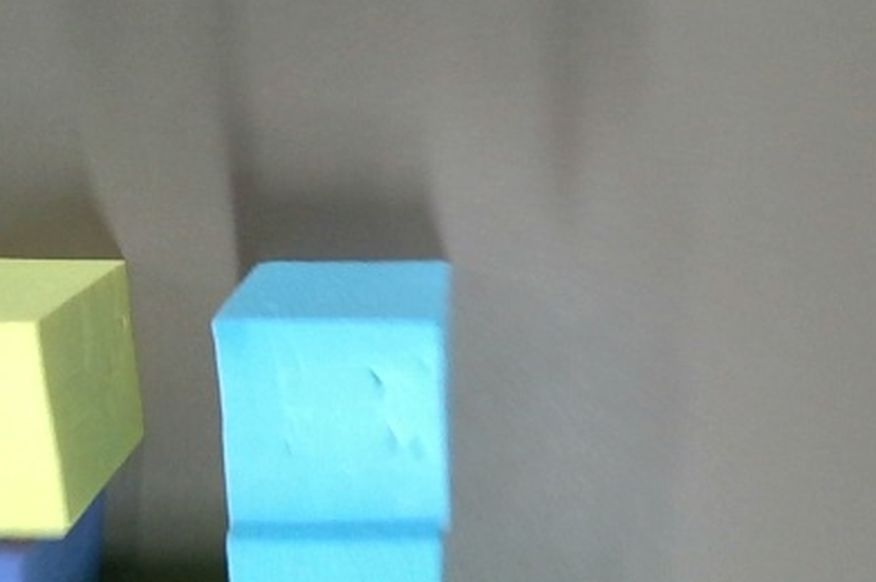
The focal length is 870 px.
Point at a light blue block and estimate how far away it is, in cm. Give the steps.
Location: (328, 345)
Endpoints: (222, 395), (444, 395)
Apparent size = 444 - 222 = 222 px
Actual size ≈ 5.4 cm
Distance = focal length · actual size / apparent size = 870 · 5.4 / 222 = 21.2 cm
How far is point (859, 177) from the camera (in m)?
0.27
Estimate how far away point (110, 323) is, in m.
0.26
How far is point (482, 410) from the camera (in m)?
0.29
